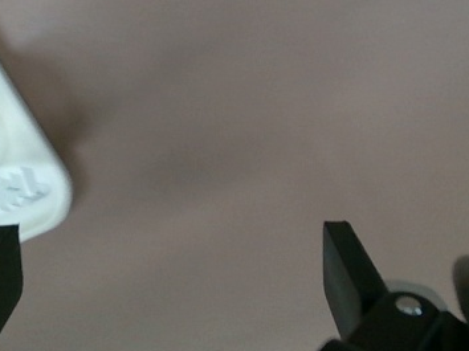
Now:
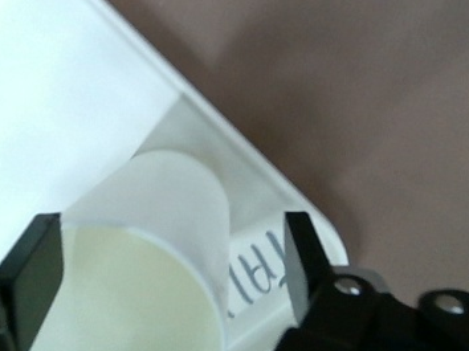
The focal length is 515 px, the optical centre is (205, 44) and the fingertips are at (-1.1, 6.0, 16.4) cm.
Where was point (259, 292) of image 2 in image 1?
[11, 204]
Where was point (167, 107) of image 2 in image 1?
out of view
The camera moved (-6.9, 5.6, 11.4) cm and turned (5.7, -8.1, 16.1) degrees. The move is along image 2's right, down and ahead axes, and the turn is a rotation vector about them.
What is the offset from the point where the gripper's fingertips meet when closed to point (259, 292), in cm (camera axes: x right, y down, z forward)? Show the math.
Match in image 1: (11, 204)
Lens distortion: small
Without the rotation = (11, 204) rotated by (-5.7, 8.1, -16.1) degrees = (142, 293)
Shift in x = 142 − 259 = -117 px
Pixels from centre = 142 − 205 = -63 px
Depth = (focal length × move right − pixels from centre × move ahead) ÷ shift = (515 × (-6.9) − (-63) × 11.4) ÷ (-117) = (-3553.5 − (-718.2)) ÷ (-117) = -2835.3 ÷ (-117) = 24.2 cm
Right of the camera ≈ 2.5 cm
Down from the camera ≈ 11.8 cm
From the fingertips = (right, down, depth) − fingertips = (2.5, 11.8, 24.2) − (-1.1, 6.0, 16.4) = (3.6, 5.8, 7.8) cm
Would closing now pinch that exact spot? no
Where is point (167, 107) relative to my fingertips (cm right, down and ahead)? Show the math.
Match in image 1: out of view, so can't triangulate
Depth ≈ 23.3 cm
Right of the camera = (x − centre x) × depth ÷ focal length = (167 − 205) × 23.3 ÷ 515 = -1.7 cm
Down from the camera = (y − centre y) × depth ÷ focal length = (107 − 44) × 23.3 ÷ 515 = 2.9 cm
From the fingertips = (right, down, depth) − fingertips = (-1.7, 2.9, 23.3) − (-1.1, 6.0, 16.4) = (-0.6, -3.1, 6.9) cm
Would closing now pinch that exact spot? no
